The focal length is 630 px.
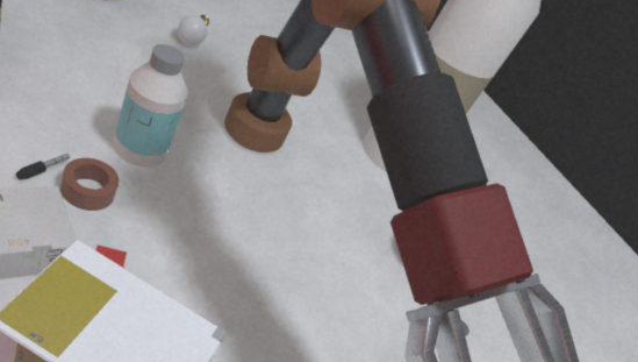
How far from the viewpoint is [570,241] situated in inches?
33.70

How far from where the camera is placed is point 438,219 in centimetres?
35.3

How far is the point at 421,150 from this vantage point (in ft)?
1.20

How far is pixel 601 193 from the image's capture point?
94.5 cm

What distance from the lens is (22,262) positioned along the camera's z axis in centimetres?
45.2

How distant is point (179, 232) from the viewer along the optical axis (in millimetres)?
570

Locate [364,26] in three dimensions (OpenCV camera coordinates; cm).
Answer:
(2.7, -9.4, 39.3)

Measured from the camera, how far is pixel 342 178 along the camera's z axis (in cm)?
74.4

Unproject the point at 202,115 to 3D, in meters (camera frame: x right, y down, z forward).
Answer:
(-0.134, -0.075, 0.719)

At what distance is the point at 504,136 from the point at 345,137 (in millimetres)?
319

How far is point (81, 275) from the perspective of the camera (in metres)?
0.29

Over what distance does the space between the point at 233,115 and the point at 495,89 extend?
55.5 cm

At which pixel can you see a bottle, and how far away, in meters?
(151,108), 0.570 meters
